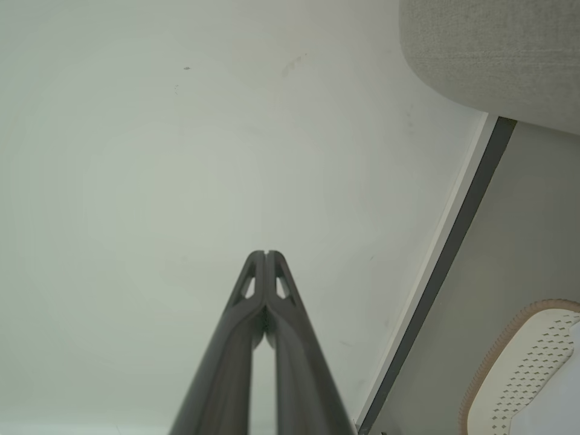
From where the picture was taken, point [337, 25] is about 0.47m away.
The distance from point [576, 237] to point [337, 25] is 0.49m.
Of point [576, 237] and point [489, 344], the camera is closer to point [576, 237].
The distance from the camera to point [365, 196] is 0.60m.
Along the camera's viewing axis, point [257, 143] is 0.53m out.
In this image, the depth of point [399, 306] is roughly 0.74m.
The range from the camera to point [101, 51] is 0.44m.
